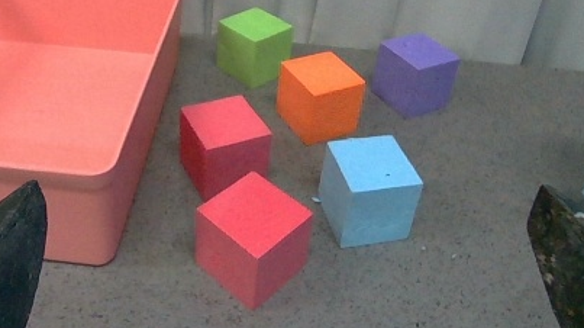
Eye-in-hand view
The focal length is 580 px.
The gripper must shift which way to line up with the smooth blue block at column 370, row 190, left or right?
Right

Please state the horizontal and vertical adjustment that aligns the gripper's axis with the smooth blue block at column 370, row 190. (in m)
0.094 m right and 0.205 m down

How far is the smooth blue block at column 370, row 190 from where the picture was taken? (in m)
0.426 m

